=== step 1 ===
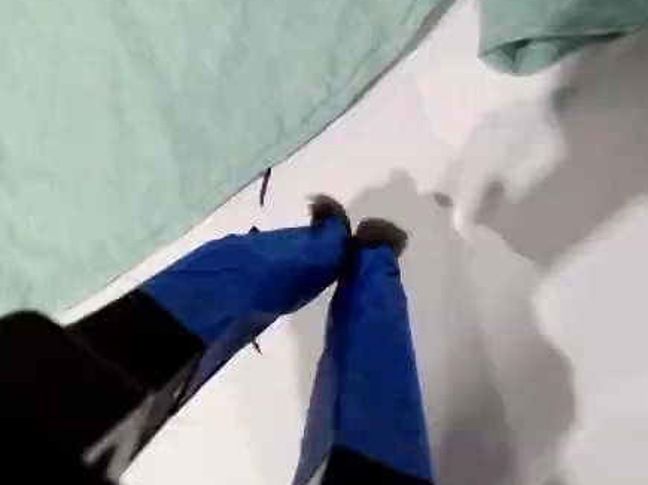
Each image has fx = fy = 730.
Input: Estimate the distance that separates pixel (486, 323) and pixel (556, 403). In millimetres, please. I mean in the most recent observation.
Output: 25
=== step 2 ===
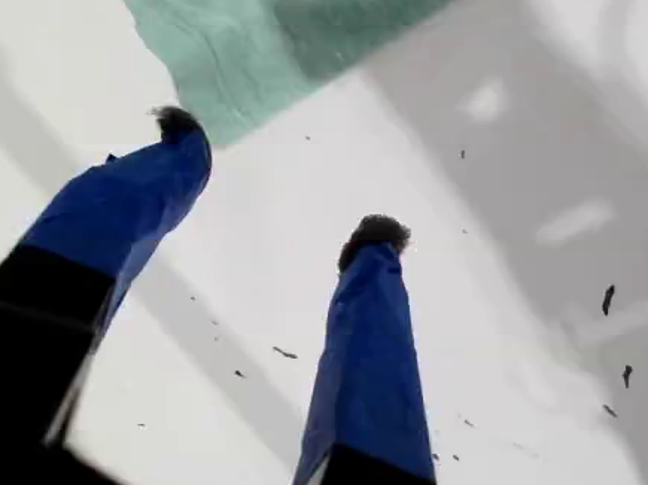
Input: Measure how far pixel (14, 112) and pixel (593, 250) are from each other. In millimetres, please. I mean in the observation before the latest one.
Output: 213
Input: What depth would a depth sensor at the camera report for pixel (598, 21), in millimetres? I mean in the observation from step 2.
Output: 199
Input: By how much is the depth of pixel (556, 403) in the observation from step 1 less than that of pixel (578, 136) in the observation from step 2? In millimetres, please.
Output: 48
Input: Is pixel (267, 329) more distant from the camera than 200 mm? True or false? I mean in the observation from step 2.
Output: true
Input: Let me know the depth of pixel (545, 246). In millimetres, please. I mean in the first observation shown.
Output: 170
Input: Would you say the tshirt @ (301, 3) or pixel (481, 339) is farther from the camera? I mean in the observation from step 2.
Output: pixel (481, 339)
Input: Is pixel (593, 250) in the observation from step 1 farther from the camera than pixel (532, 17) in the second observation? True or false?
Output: false
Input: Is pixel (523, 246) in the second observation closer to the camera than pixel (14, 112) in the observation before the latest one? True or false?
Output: true
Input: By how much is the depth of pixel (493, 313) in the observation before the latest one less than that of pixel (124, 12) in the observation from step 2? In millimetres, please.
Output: 75
